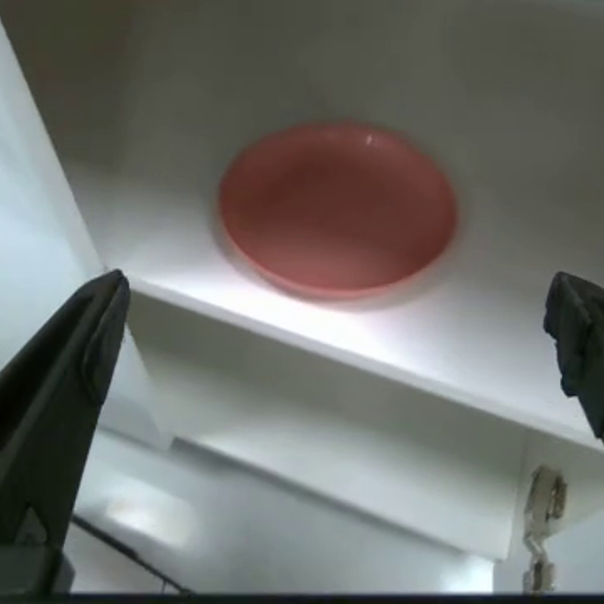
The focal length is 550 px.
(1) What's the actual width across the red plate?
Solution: Best guess: 15.6 cm.
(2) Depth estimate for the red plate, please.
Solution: 37.7 cm or so.
